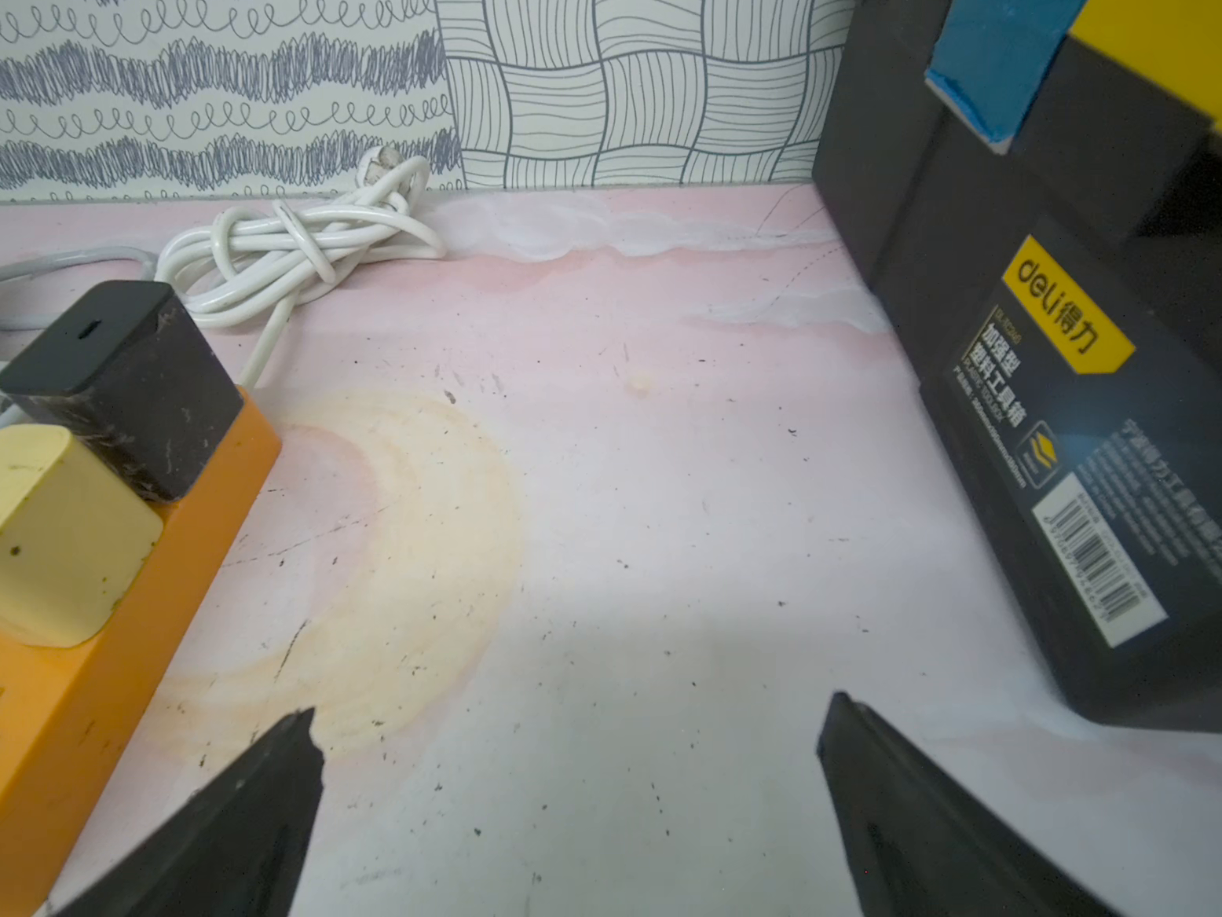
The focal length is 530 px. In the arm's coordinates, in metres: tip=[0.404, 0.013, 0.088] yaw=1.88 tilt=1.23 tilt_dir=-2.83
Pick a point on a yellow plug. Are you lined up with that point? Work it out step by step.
Yellow plug: pixel (18, 537)
Spot straight below the gripper: (574, 825)
Error right in the image ≈ -0.138 m
Error up in the image ≈ 0.044 m
Image right, in the arm's axes = (cos(yaw), sin(yaw)) = (cos(1.88), sin(1.88)) = (-0.304, 0.953)
Image up, in the arm's axes = (-sin(yaw), cos(yaw)) = (-0.953, -0.304)
Move = error right × image right + error up × image up = -0.138 × (-0.304, 0.953) + 0.044 × (-0.953, -0.304) = (0.000, -0.145) m
New position = tip + move = (0.404, 0.013) + (0.000, -0.145) = (0.404, -0.132) m
Distance to move = √(0.000² + (-0.145)²) = 0.145 m
Lined up (within 0.02 m)? 0.145 ≥ 0.02, so no
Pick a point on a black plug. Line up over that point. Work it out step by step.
Black plug: pixel (122, 373)
Spot straight below the gripper: (574, 825)
Error right in the image ≈ -0.134 m
Error up in the image ≈ 0.091 m
Image right, in the arm's axes = (cos(yaw), sin(yaw)) = (cos(1.88), sin(1.88)) = (-0.304, 0.953)
Image up, in the arm's axes = (-sin(yaw), cos(yaw)) = (-0.953, -0.304)
Move = error right × image right + error up × image up = -0.134 × (-0.304, 0.953) + 0.091 × (-0.953, -0.304) = (-0.046, -0.155) m
New position = tip + move = (0.404, 0.013) + (-0.046, -0.155) = (0.358, -0.142) m
Distance to move = √((-0.046)² + (-0.155)²) = 0.162 m
Already lined up (within 0.02 m)? 0.162 ≥ 0.02, so no
